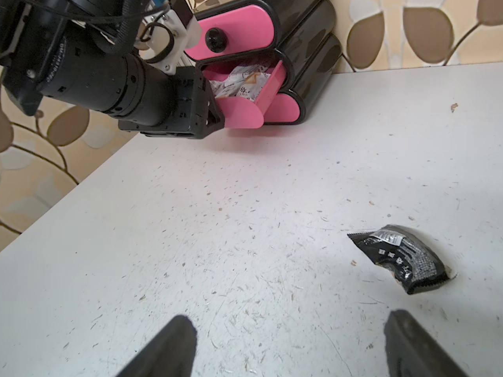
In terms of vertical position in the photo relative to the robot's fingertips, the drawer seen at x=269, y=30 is further up.
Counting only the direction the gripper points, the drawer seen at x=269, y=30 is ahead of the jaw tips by 34.0 centimeters.
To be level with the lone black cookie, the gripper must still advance 10.8 centimeters.
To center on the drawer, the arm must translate left.
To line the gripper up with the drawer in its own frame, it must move 9.8 centimeters up.
